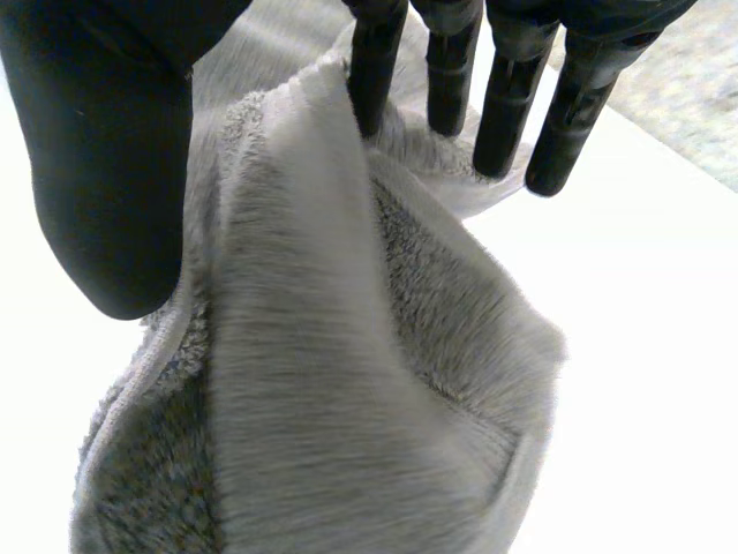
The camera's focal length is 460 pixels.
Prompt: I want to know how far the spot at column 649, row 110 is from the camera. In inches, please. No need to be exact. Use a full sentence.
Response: In camera coordinates, the spot at column 649, row 110 has a depth of 21 inches.

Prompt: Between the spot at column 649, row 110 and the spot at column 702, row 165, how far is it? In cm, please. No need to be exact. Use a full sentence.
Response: The distance separating the spot at column 702, row 165 and the spot at column 649, row 110 is roughly 9 centimetres.

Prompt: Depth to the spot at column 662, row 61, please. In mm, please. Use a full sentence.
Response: The spot at column 662, row 61 sits 519 millimetres from the camera.

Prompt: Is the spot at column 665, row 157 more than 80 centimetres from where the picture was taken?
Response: No.

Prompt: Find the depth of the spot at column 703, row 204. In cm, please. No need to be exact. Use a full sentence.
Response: Looking through the camera, the spot at column 703, row 204 is about 46 centimetres away.

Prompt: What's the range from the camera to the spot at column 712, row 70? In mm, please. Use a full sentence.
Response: The camera sees the spot at column 712, row 70 at a depth of 492 millimetres.

